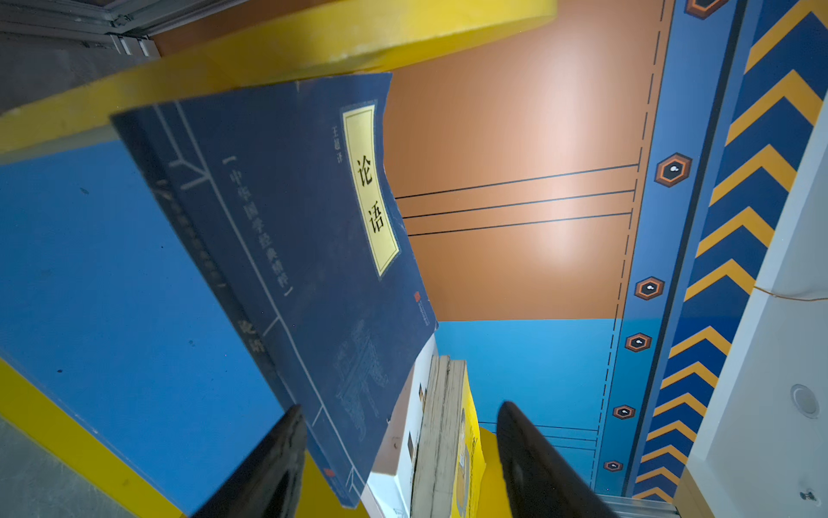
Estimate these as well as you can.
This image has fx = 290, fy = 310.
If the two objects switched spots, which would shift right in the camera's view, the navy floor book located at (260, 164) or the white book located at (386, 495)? the navy floor book
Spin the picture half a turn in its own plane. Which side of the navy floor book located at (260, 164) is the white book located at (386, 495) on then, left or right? left
